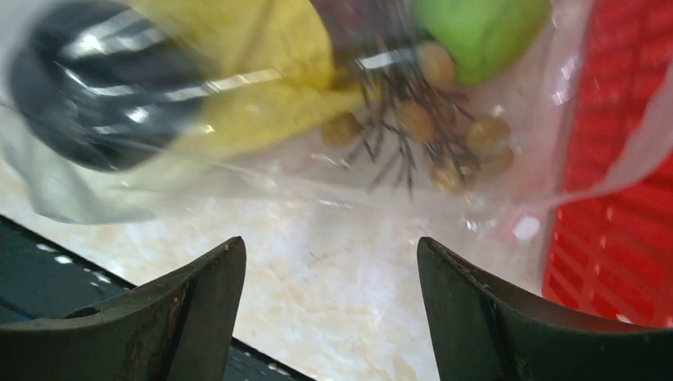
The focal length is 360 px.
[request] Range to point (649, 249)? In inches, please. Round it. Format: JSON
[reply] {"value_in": 6}
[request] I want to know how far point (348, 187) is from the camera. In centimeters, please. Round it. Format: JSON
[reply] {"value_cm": 25}
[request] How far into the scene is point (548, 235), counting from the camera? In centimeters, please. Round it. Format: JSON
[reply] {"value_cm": 25}
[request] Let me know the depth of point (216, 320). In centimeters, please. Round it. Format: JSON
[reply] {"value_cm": 11}
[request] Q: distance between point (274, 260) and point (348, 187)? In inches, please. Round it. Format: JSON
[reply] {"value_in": 3}
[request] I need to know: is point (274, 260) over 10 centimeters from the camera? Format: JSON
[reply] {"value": true}
